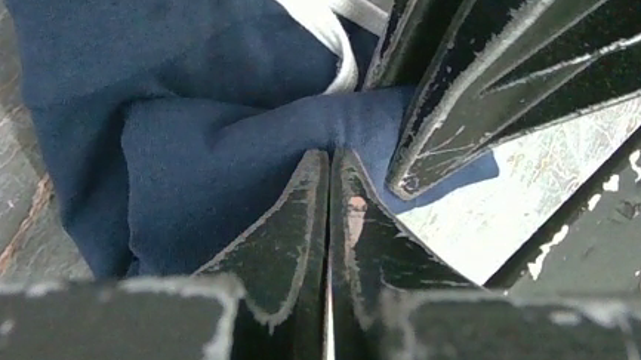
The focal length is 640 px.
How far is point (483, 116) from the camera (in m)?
0.15
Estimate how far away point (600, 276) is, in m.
0.23
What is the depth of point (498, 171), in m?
0.21
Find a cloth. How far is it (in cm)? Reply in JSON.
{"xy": [196, 52], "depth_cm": 14.9}
